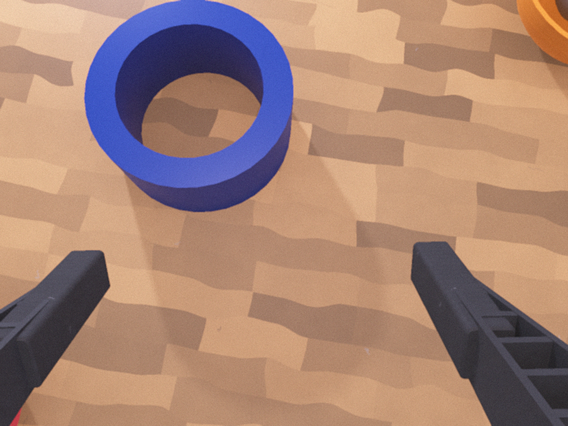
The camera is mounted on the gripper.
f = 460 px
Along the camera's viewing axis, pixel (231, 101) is 11.2 inches out.
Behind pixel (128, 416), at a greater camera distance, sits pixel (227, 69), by 1.6 inches.
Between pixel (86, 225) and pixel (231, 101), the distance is 4.5 inches.
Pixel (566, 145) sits 11.1 inches from the camera.
